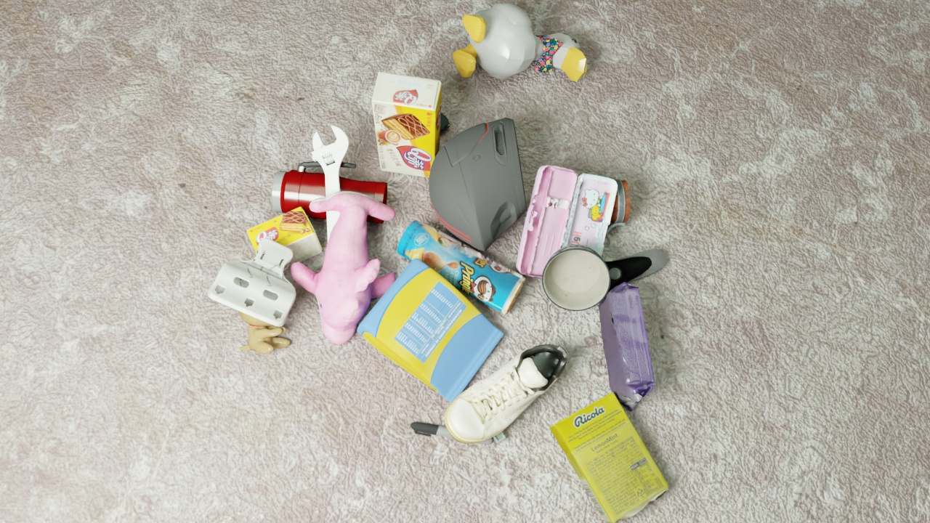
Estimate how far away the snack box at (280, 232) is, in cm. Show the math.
Edges: (255, 250), (312, 224)
True span parallel to the image plane ~ 11.1 cm
Span in the image = sqrt((312 - 255)**2 + (250 - 224)**2) = 63 px
Focal length ~ 670 px
Distance = focal length * true span / span in the image = 670 * 11.1 / 63 = 118.0 cm
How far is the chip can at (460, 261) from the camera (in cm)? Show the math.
Edges: (402, 234), (517, 297)
True span parallel to the image plane ~ 23.3 cm
Span in the image = sqrt((517 - 402)**2 + (297 - 234)**2) = 131 px
Distance = focal length * true span / span in the image = 670 * 23.3 / 131 = 119.2 cm
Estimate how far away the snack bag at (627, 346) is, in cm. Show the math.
Edges: (615, 286), (635, 406)
True span parallel to the image plane ~ 20.6 cm
Span in the image = sqrt((635 - 615)**2 + (406 - 286)**2) = 122 px
Distance = focal length * true span / span in the image = 670 * 20.6 / 122 = 113.1 cm
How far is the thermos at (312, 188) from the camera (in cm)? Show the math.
Edges: (273, 183), (386, 202)
True span parallel to the image plane ~ 21.0 cm
Span in the image = sqrt((386 - 273)**2 + (202 - 183)**2) = 115 px
Distance = focal length * true span / span in the image = 670 * 21.0 / 115 = 122.3 cm
